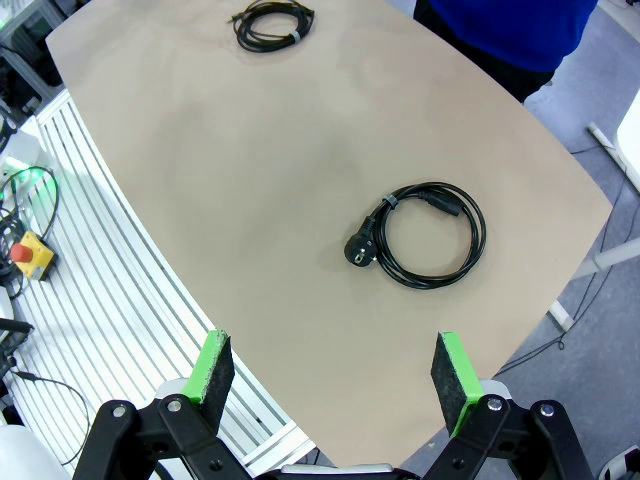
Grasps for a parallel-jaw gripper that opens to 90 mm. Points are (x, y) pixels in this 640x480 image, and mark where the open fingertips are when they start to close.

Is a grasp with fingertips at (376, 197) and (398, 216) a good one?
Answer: Yes

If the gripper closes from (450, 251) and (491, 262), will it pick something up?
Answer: Yes

